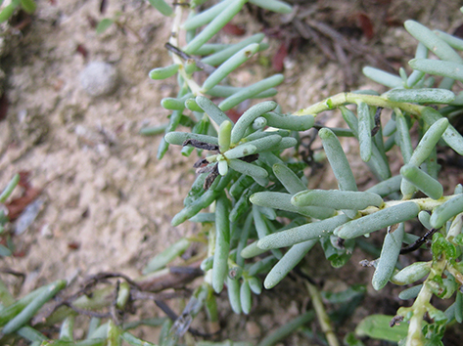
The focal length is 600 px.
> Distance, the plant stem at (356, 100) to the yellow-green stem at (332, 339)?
49 millimeters.
